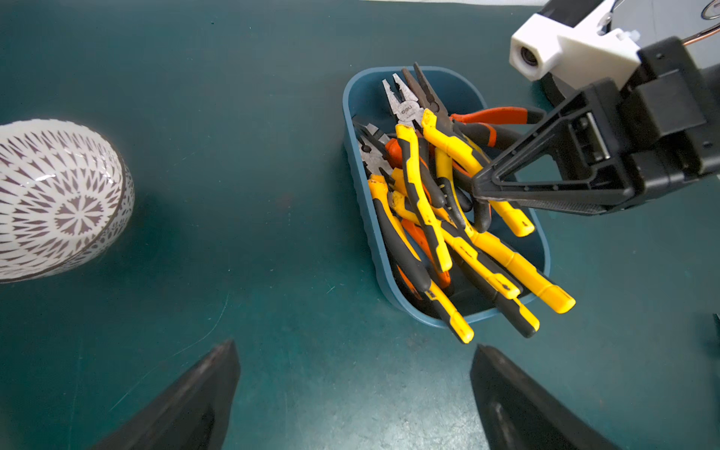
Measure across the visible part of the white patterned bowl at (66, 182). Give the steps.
Actual size ≈ 11.0 cm
Edge pixels: (67, 122), (67, 270)
Apparent size = 270 - 122 = 148 px
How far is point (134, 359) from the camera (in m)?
0.201
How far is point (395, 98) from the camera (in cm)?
25.4
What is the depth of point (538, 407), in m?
0.064
